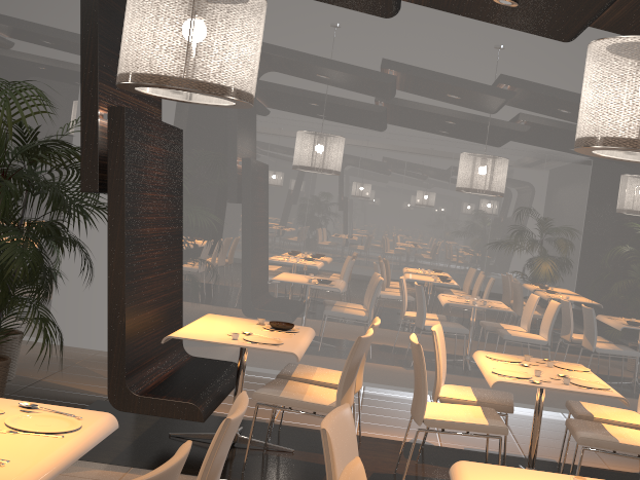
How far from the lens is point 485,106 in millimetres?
7869

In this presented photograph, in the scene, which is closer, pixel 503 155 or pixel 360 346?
pixel 360 346

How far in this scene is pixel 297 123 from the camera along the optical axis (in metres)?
7.99

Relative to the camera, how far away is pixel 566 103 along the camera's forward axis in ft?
25.6

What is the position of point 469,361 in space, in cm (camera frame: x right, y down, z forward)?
(132, 107, 794)

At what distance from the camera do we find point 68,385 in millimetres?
6901

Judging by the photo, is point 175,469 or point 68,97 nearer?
point 175,469

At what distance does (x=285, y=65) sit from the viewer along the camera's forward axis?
7.99 metres

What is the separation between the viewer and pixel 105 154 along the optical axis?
5220 mm

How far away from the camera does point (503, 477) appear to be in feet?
10.3

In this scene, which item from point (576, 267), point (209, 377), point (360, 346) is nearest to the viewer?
point (360, 346)

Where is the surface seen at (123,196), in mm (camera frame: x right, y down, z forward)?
(-1076, -239, 5093)

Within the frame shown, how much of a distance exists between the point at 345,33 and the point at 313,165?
47.1 inches

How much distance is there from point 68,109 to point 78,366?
7.41 feet

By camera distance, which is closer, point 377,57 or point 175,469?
point 175,469

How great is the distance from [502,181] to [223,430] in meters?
5.44

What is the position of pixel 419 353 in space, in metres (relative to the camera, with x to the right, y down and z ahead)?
(0.56, 0.64, 5.14)

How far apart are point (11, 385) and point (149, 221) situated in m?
1.97

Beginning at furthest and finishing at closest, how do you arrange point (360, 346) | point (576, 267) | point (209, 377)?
point (576, 267) → point (209, 377) → point (360, 346)

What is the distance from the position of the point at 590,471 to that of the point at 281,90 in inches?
160

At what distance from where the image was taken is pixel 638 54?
12.5 feet

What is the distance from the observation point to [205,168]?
807cm

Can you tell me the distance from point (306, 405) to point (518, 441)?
7.73ft
